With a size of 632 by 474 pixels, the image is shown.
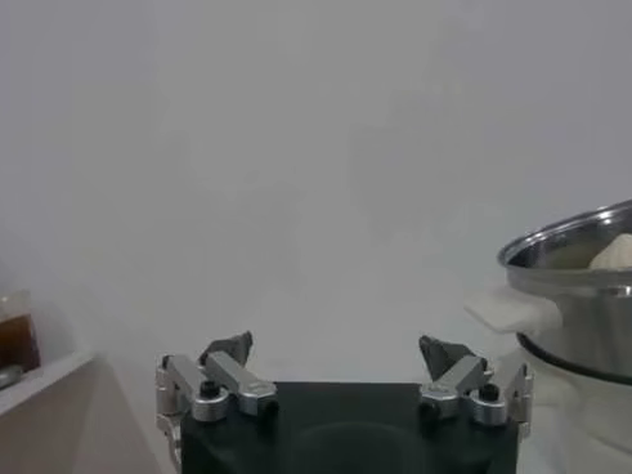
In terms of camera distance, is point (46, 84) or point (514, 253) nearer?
point (514, 253)

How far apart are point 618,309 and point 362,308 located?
43.2 cm

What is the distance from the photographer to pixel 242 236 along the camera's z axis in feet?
2.205

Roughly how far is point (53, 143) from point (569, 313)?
0.738 metres

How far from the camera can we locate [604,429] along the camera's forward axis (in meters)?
0.294

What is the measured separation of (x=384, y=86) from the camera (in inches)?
25.00

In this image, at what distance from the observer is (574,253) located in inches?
17.54

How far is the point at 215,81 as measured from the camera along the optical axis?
0.651 metres

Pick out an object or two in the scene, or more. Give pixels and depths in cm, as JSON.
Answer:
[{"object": "drink cup", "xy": [5, 338], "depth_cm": 63.7}, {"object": "steamer", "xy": [628, 322], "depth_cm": 25.8}]

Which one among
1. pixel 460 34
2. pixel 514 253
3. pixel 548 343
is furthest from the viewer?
pixel 460 34

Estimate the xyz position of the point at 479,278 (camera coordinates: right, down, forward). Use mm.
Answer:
(254, 65, 653)

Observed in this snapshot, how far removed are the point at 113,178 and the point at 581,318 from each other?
655 mm

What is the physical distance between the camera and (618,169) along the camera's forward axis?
2.037ft

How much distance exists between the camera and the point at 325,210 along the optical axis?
2.162ft

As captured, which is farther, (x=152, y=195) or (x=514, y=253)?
(x=152, y=195)

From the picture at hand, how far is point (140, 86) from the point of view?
25.92 inches

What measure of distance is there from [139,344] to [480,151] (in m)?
0.626

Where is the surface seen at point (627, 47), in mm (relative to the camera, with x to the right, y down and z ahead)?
(456, -277, 608)
